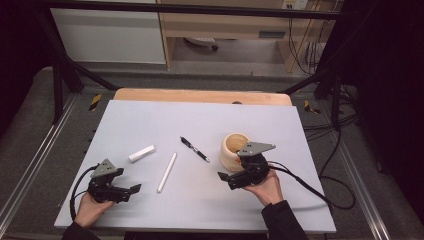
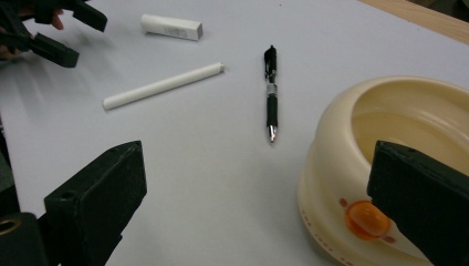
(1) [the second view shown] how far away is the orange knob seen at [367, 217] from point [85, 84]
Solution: 12.9 inches
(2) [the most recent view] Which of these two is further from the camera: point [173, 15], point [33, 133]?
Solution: point [173, 15]
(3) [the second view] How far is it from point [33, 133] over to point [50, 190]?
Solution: 3.3 inches
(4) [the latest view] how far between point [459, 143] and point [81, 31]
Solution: 18.6 inches
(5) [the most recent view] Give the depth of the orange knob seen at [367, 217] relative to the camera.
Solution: 4.1 inches
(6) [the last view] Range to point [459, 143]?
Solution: 5.7 inches
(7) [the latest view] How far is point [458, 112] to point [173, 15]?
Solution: 15.0 inches
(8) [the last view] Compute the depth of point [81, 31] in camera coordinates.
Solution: 14.8 inches
